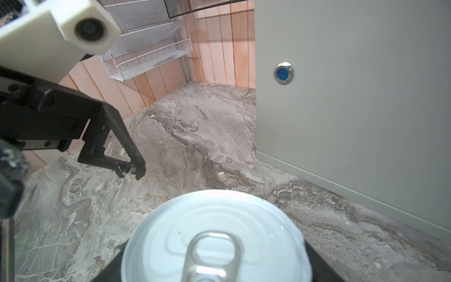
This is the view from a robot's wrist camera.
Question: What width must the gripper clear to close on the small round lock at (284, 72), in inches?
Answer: 1.0 inches

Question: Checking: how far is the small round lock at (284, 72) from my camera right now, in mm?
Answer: 204 millimeters

